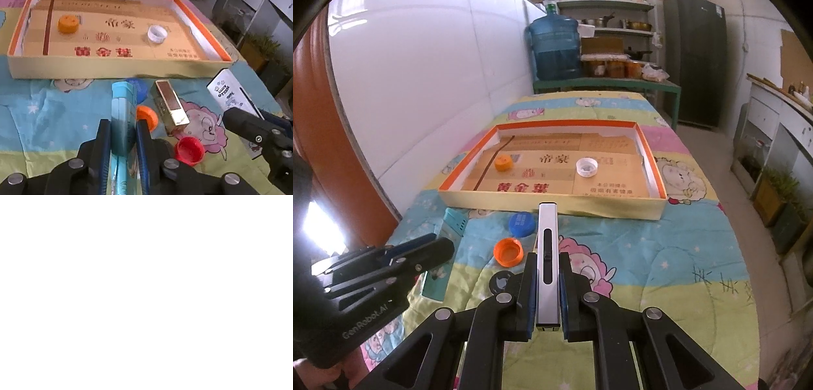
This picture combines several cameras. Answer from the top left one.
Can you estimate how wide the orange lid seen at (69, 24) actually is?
About 0.031 metres.
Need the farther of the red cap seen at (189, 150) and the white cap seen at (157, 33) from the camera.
The white cap.
